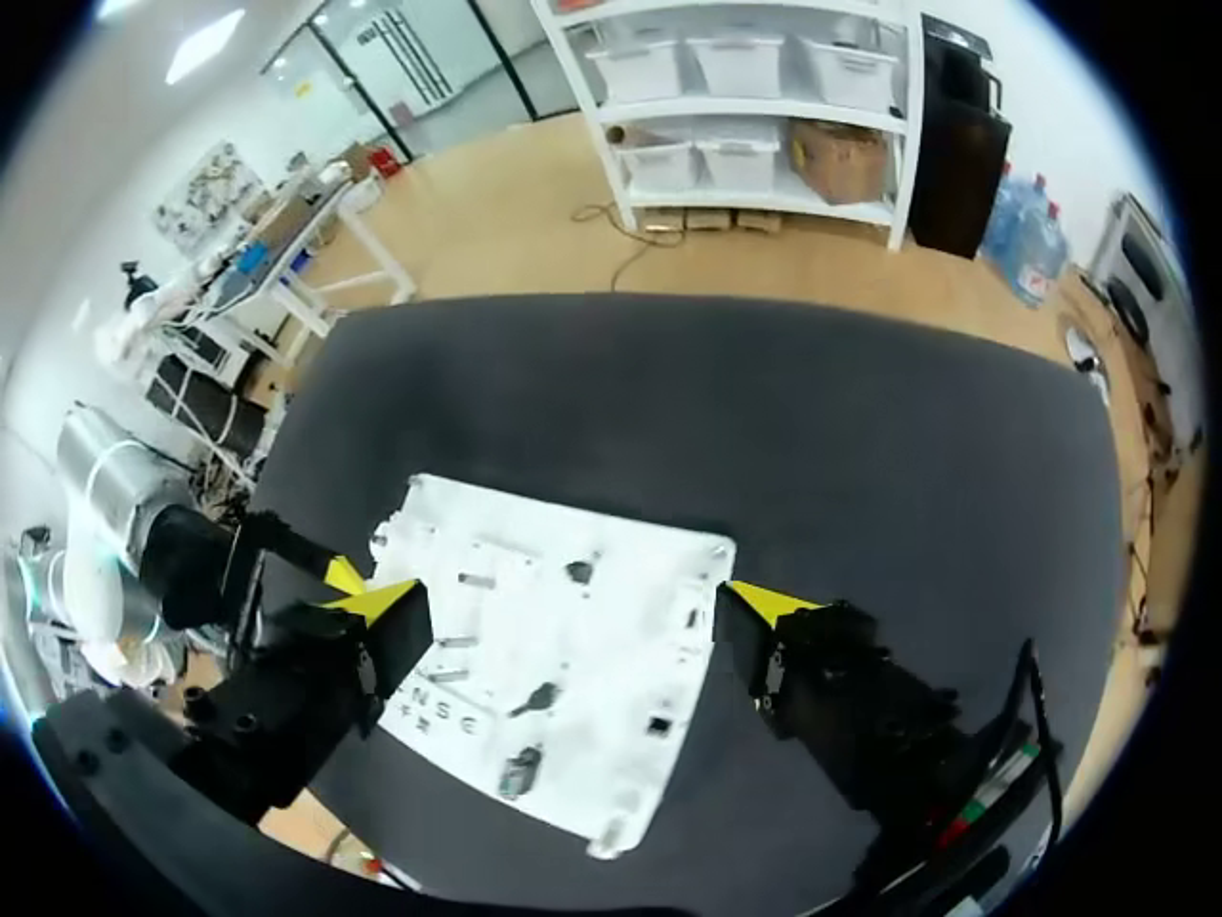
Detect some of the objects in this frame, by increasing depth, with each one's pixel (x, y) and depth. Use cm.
1. white rectangular board: [562, 675], 25.5 cm
2. brown cardboard box: [844, 165], 88.6 cm
3. clear plastic bin: [737, 155], 106.5 cm
4. white storage shelf: [791, 195], 112.0 cm
5. brown cardboard box: [281, 222], 114.5 cm
6. clear plastic bin: [665, 167], 119.6 cm
7. brown cardboard box: [768, 222], 121.9 cm
8. brown cardboard box: [695, 218], 134.8 cm
9. brown cardboard box: [655, 220], 142.7 cm
10. brown cardboard box: [356, 155], 233.7 cm

